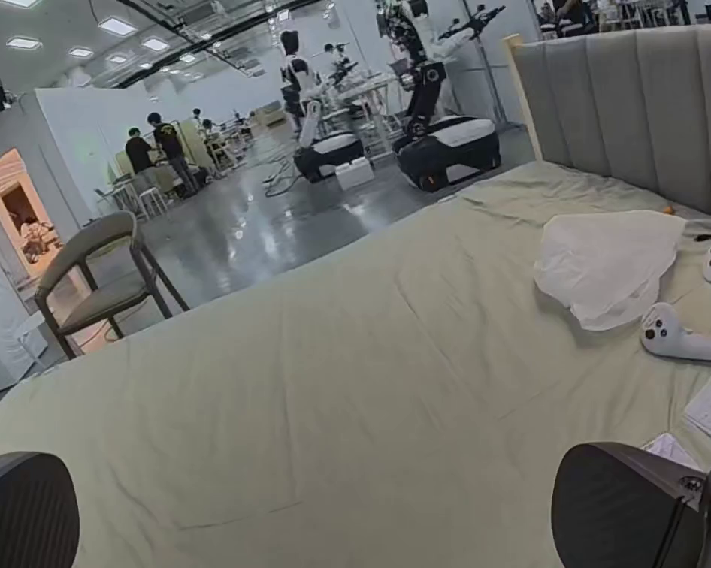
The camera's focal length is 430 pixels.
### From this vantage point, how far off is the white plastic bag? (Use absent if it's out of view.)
Around 60.3cm.

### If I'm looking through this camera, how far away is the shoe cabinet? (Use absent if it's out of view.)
absent

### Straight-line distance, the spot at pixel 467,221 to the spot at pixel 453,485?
Looks like 72.8cm.

